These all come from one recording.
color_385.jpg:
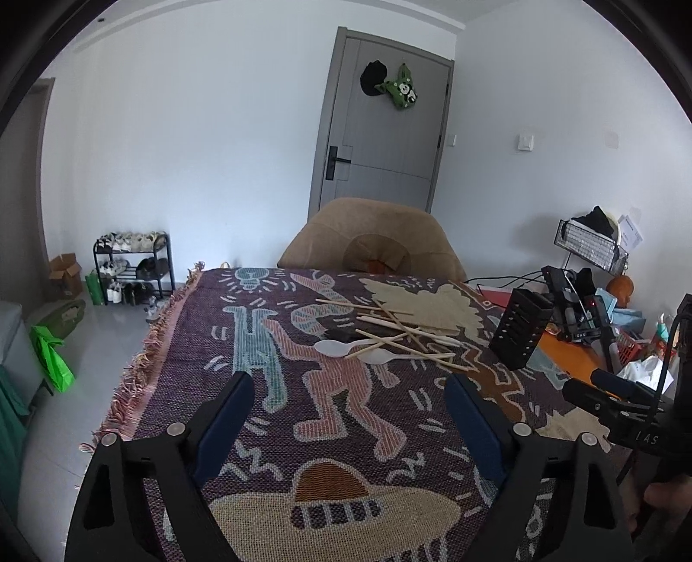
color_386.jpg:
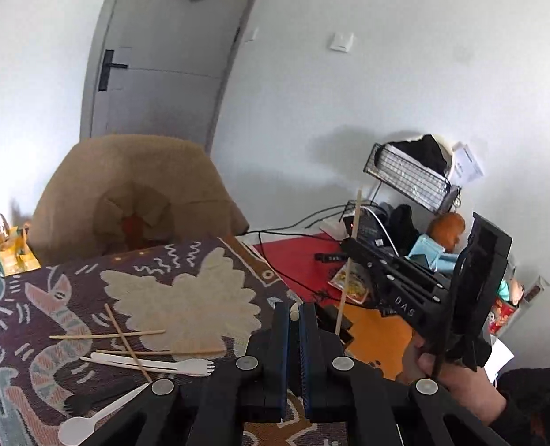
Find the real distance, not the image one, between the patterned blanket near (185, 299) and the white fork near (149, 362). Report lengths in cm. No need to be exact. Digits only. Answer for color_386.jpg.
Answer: 14
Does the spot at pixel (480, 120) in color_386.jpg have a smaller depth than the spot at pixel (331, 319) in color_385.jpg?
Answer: No
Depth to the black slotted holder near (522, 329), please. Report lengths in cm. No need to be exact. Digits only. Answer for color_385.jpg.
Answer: 36
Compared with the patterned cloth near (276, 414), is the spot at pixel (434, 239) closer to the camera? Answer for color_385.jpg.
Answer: No
